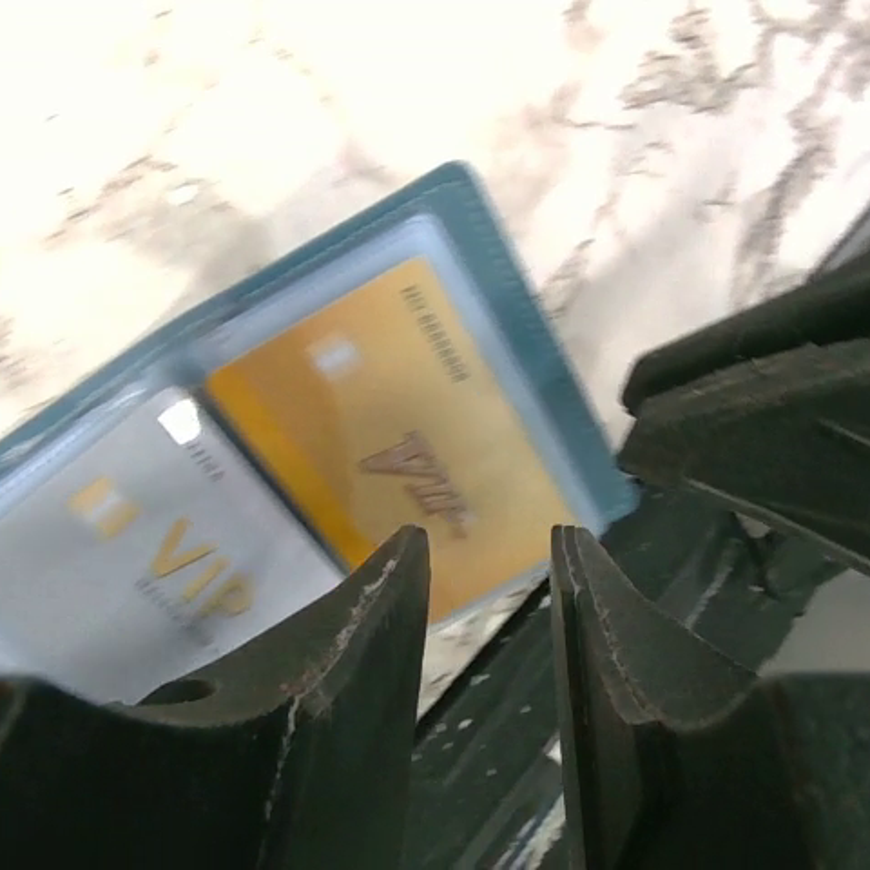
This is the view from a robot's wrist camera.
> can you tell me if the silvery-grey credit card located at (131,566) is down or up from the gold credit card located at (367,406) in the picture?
Down
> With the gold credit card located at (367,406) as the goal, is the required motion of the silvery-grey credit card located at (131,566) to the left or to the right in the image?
Right
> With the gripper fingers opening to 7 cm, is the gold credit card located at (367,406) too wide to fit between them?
No
